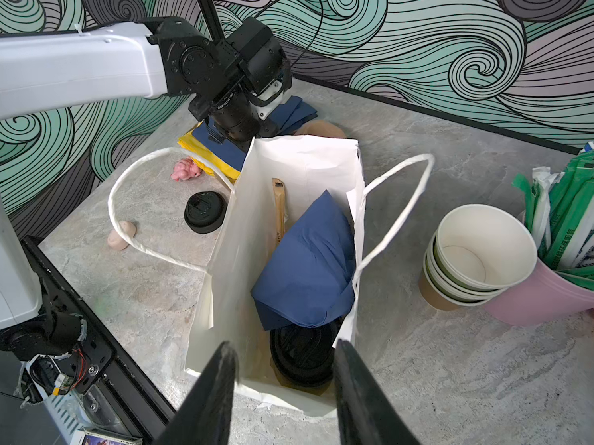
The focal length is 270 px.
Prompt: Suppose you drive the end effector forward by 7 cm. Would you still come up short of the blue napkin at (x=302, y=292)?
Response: yes

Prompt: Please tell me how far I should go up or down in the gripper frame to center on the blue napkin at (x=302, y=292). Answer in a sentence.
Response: The TCP, moving up or down in the gripper's frame to center on the blue napkin at (x=302, y=292), needs to go 10.3 cm down.

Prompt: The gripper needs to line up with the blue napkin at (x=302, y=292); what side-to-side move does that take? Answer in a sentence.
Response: The side-to-side move that centers the gripper on the blue napkin at (x=302, y=292) is 2.1 cm to the right.

